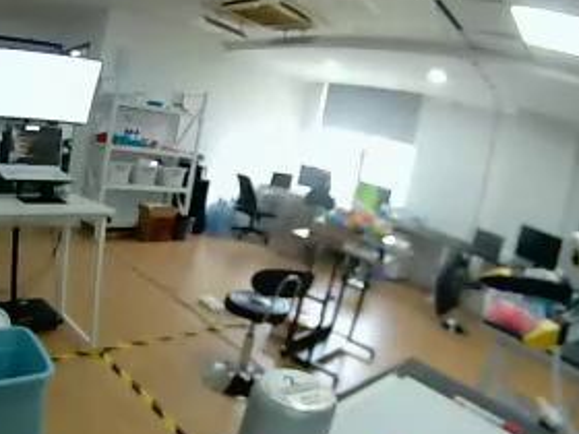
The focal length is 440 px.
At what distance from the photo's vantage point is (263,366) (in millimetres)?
2264

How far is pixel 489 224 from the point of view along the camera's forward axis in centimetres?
445.1

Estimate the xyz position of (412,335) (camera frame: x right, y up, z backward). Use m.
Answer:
(1.045, -0.936, -3.456)

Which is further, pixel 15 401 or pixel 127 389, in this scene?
pixel 127 389

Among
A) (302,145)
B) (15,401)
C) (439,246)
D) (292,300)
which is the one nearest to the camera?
(15,401)

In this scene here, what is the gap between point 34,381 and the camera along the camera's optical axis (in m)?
1.122

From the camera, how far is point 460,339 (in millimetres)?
3668

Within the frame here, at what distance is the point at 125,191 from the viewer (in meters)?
4.549

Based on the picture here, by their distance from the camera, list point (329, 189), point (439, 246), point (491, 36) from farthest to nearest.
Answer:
point (329, 189) > point (439, 246) > point (491, 36)

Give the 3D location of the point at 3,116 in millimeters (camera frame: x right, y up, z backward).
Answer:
(-1320, 557, -1749)

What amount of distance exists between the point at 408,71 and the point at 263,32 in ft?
5.427

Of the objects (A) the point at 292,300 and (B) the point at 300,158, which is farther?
(B) the point at 300,158

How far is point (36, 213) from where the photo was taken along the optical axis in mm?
1562

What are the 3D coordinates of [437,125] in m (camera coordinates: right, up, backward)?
(1.724, 1.116, -4.841)

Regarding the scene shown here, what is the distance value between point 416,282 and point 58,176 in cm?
420.7

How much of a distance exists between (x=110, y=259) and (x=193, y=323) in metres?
1.333

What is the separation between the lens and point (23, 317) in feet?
6.500

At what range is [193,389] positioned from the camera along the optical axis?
1.889 metres

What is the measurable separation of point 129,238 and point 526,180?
4.241 meters

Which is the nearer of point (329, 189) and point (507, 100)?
point (507, 100)

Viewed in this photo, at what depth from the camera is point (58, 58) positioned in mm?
1853

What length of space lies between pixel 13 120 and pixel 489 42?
3.631 metres

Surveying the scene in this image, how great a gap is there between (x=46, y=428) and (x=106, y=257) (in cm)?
239.0
